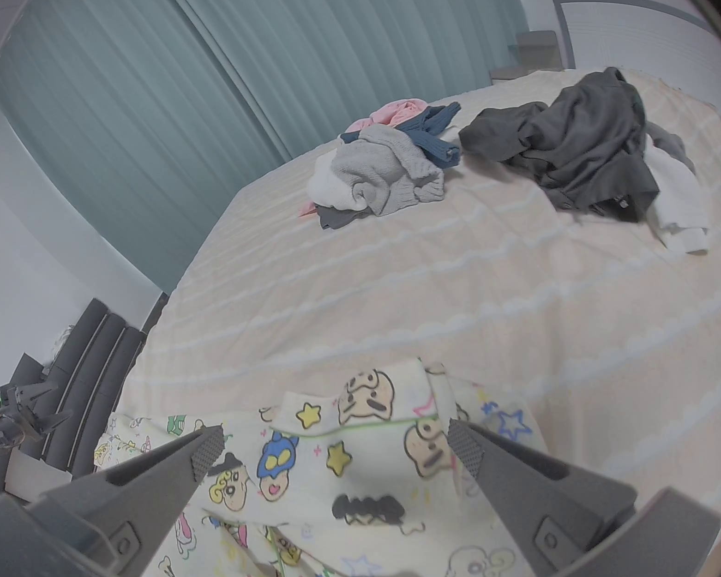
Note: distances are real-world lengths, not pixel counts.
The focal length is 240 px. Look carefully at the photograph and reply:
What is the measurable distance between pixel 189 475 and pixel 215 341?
338mm

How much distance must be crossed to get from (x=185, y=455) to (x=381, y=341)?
19.6 centimetres

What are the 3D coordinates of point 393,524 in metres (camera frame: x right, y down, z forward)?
(0.025, 0.139, 0.104)

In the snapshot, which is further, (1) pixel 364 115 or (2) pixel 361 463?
(1) pixel 364 115

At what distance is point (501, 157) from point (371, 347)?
321 millimetres

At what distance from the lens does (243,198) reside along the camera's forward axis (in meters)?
0.973

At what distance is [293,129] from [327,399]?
1.468 meters

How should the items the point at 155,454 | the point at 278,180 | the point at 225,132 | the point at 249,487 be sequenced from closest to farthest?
the point at 155,454
the point at 249,487
the point at 278,180
the point at 225,132

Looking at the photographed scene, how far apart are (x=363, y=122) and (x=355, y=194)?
28.9 cm

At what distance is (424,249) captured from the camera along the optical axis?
0.979ft

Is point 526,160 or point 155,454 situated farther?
point 526,160

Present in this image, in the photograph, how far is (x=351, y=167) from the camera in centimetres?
37.2

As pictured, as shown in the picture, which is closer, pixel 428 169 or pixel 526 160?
pixel 526 160

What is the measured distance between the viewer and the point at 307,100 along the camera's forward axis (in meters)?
1.110

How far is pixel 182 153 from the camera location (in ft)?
3.780

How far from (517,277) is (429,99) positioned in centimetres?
148.0

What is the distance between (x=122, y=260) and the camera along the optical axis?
4.573 ft

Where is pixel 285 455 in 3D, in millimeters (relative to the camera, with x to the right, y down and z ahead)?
(-58, 134, 159)

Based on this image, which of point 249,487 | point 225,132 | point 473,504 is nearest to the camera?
point 473,504

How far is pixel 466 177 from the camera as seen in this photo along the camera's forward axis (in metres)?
0.385

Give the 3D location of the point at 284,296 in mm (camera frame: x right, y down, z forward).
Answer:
(-113, 11, 343)

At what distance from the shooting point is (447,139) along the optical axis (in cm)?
40.5

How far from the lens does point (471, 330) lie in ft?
0.668
